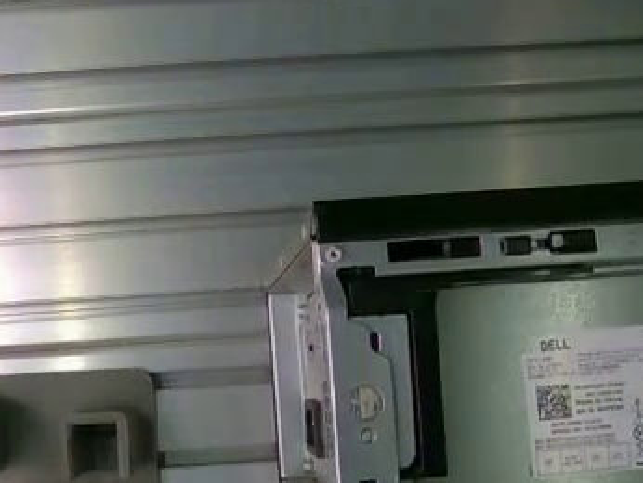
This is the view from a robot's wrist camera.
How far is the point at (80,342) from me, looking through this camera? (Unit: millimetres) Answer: roughly 358 mm
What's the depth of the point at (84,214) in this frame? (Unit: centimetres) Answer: roughly 37.0 cm
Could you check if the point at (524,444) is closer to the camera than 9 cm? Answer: no
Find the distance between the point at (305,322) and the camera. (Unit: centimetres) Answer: roughly 34.5 cm
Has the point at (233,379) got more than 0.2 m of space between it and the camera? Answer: yes
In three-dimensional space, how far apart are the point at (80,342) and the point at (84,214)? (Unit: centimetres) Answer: roughly 6.6 cm
